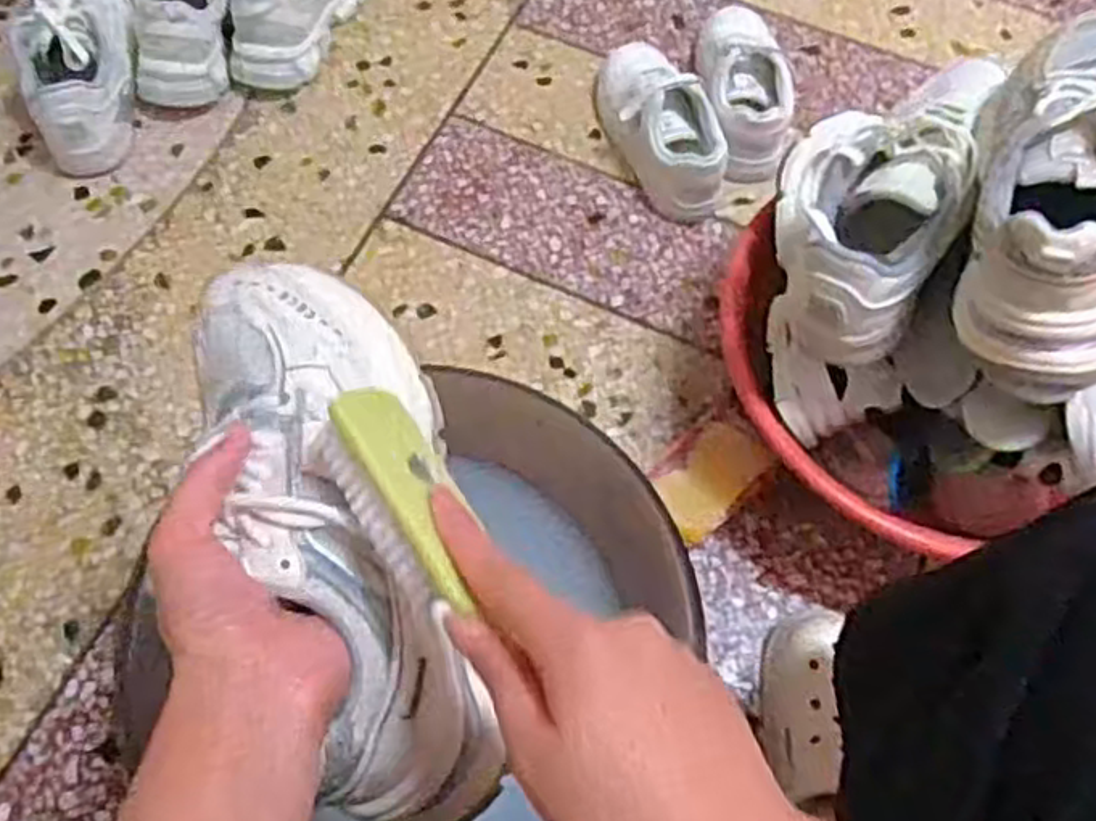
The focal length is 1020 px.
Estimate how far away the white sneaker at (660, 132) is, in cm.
107.4
